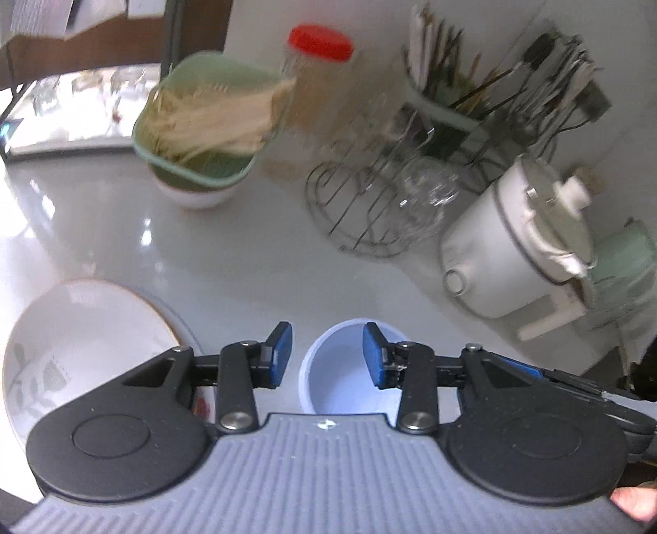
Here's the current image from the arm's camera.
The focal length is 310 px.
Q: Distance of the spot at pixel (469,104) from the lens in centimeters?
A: Around 40.5 cm.
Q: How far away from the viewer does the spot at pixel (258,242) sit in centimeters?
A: Around 34.3 cm.
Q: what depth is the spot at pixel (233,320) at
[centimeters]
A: Around 28.9 cm.
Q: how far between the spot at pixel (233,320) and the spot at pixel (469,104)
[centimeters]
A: Around 44.8 cm.
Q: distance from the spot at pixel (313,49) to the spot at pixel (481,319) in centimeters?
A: Around 43.9 cm.
